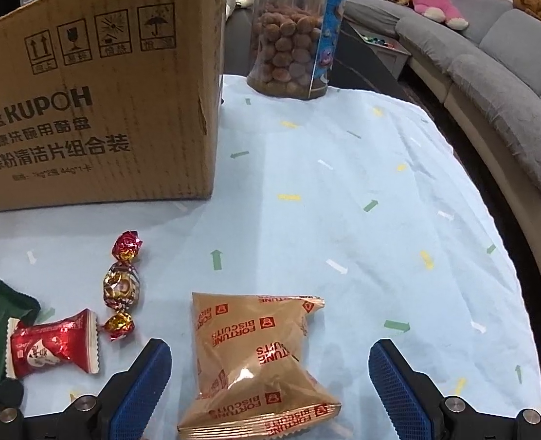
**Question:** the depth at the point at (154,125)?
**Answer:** The depth is 151 millimeters.

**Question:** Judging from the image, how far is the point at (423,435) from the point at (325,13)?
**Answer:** 328 millimeters or so.

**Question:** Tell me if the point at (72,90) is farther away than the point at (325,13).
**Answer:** No.

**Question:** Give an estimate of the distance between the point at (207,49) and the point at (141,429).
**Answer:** Estimated: 159 millimeters.

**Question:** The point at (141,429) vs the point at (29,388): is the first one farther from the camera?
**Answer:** No.

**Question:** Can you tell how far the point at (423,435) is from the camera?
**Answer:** About 58 millimeters.

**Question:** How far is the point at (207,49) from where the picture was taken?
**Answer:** Estimated at 127 millimeters.

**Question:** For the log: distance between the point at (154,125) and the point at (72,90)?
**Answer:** That's roughly 53 millimeters.

